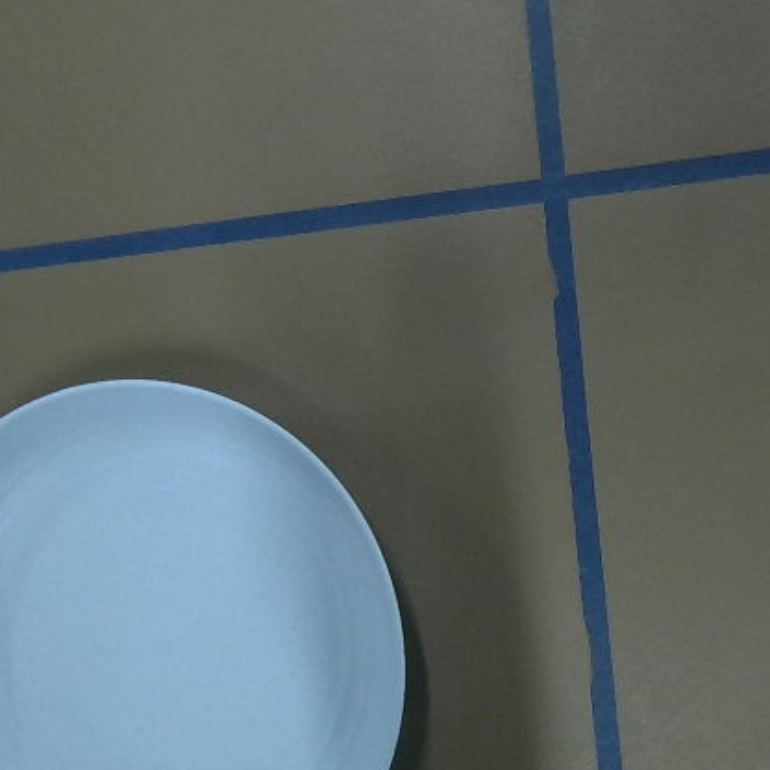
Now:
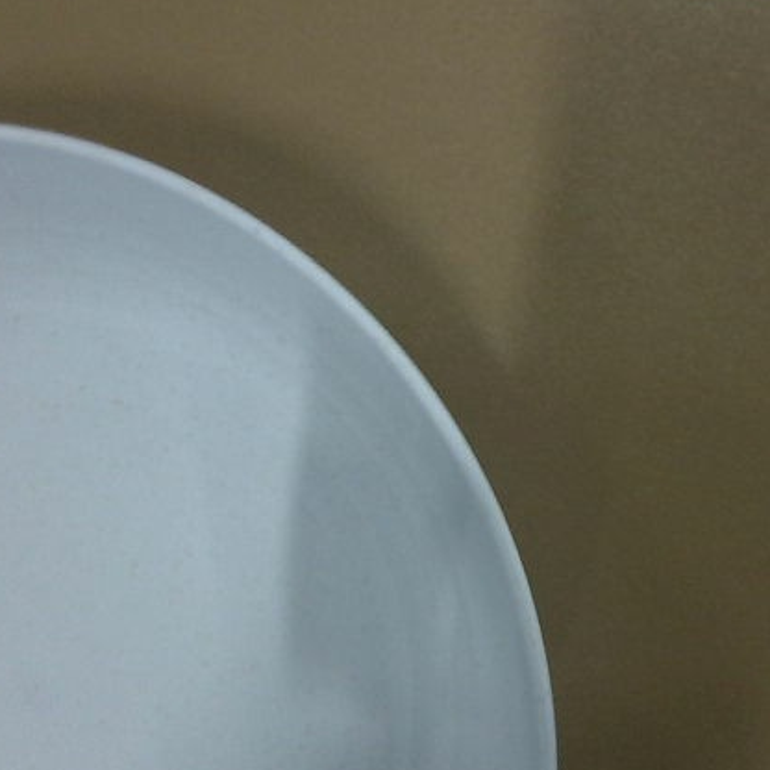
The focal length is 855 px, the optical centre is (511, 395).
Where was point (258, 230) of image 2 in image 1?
[204, 394]
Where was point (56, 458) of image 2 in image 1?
[145, 528]
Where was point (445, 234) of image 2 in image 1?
[291, 368]
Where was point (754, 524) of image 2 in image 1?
[468, 454]
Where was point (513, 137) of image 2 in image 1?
[308, 316]
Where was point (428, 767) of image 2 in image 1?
[354, 613]
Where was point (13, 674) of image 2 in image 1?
[152, 639]
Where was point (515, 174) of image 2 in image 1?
[314, 332]
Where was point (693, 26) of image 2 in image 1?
[370, 244]
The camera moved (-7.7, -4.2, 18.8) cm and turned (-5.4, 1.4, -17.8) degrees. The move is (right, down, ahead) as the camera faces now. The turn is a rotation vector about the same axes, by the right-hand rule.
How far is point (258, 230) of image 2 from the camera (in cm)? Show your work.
In image 1: (204, 394)
Lens distortion: small
Without the rotation = (204, 394) rotated by (5.4, -1.4, 17.8) degrees = (205, 215)
Disparity in x = 205 - 258 = -53 px
Pixels from centre = 205 - 511 = -306 px
Depth = (focal length × move right - pixels from centre × move ahead) / disparity = (855 × (-7.7) - (-306) × 18.8) / (-53) = (-6583.5 - (-5752.8)) / (-53) = -830.7 / (-53) = 15.7 cm
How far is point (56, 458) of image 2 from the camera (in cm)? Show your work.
In image 1: (145, 528)
Lens distortion: small
Without the rotation = (145, 528) rotated by (5.4, -1.4, 17.8) degrees = (111, 327)
Disparity in y = 327 - 458 = -131 px
Pixels from centre = 327 - 395 = -68 px
Depth = (focal length × move down - pixels from centre × move ahead) / disparity = (855 × (-4.2) - (-68) × 18.8) / (-131) = (-3591 - (-1278.4)) / (-131) = -2312.6 / (-131) = 17.7 cm
